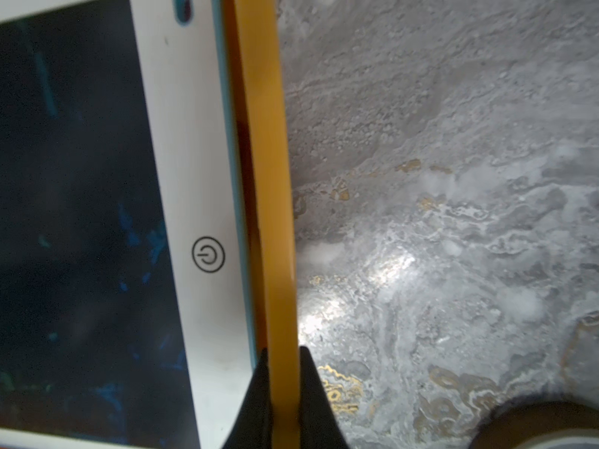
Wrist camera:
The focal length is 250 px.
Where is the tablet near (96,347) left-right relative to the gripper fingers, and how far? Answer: Left by 9.6 centimetres.
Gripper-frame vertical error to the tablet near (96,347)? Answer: Down by 2.1 centimetres.
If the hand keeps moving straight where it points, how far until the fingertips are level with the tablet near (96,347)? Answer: 2.3 centimetres.
